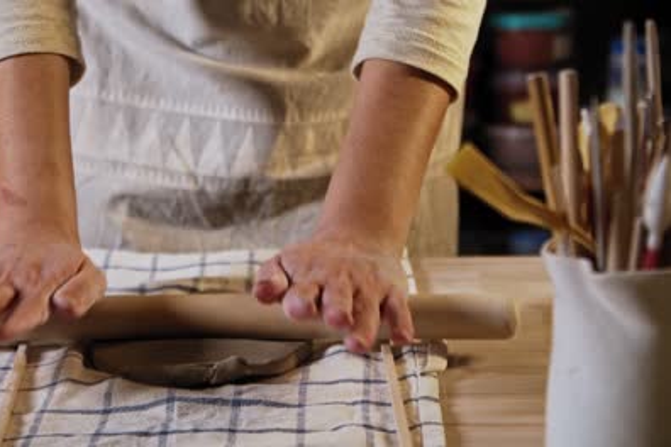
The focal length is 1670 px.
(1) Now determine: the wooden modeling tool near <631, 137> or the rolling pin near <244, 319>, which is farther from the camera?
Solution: rolling pin
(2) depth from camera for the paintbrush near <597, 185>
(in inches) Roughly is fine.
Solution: 40
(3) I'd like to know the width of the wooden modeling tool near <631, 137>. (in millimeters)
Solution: 8
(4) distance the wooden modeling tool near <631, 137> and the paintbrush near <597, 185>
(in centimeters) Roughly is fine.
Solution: 4
